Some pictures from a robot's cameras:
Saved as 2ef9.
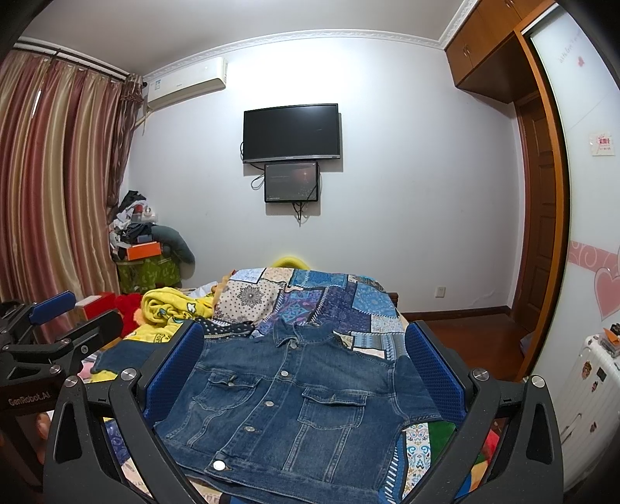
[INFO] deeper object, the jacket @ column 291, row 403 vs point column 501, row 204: point column 501, row 204
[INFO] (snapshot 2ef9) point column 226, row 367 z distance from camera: 1.7 ft
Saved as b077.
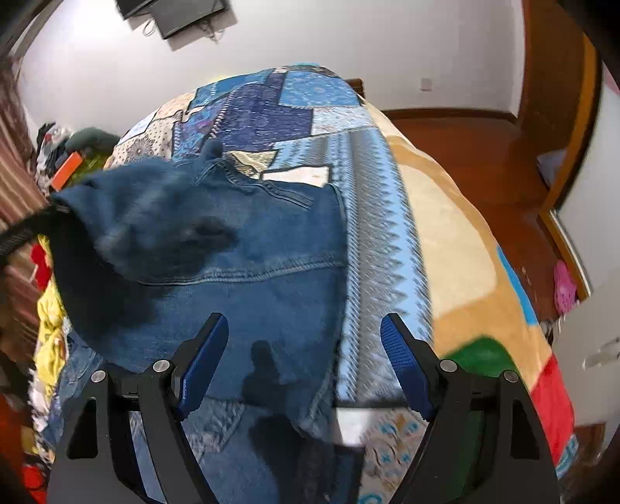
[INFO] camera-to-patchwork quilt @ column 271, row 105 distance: 1.5 ft
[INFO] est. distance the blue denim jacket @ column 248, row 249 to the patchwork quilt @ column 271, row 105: 1.4 ft
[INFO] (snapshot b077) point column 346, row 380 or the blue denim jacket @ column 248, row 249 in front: point column 346, row 380
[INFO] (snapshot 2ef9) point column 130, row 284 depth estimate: 5.2 ft
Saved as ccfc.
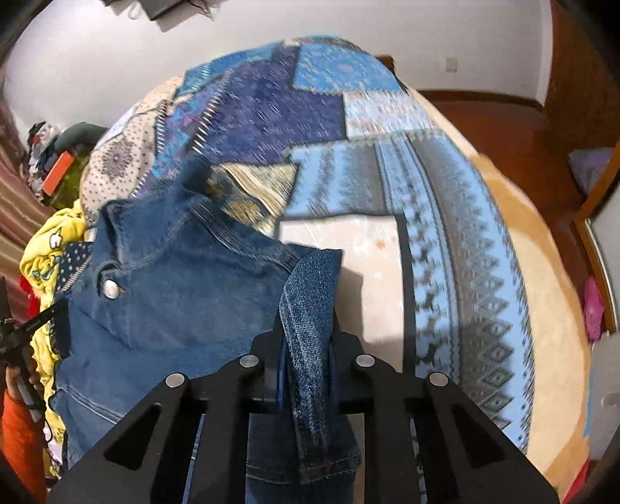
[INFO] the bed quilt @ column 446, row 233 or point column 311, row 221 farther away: point column 311, row 221
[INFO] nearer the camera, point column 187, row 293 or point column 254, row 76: point column 187, row 293
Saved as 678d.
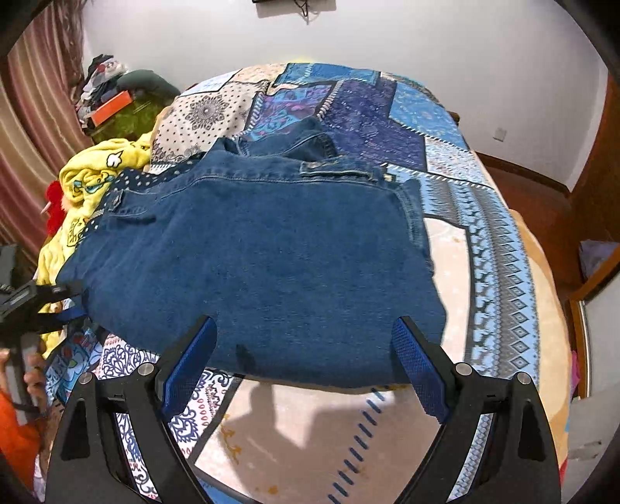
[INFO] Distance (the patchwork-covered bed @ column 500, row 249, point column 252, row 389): 0.9 ft
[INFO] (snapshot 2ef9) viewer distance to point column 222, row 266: 6.3 ft
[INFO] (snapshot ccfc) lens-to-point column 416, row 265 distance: 0.5 ft
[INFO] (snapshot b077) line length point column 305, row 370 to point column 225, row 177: 0.8 ft
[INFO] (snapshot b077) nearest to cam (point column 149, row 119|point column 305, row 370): point column 305, row 370
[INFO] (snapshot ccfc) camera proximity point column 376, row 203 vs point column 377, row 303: point column 377, row 303
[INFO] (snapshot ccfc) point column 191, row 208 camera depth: 0.5 ft
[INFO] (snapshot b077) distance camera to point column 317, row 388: 0.5 ft
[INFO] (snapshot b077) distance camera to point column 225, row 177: 1.0 ft
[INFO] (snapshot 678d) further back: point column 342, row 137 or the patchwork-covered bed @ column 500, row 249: point column 342, row 137
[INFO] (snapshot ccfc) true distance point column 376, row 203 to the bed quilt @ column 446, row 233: 0.2 ft
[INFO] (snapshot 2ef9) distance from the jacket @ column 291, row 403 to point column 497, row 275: 7.1 ft
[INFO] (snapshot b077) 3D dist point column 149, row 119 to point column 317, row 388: 2.7 ft
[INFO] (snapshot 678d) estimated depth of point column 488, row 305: 0.5 ft
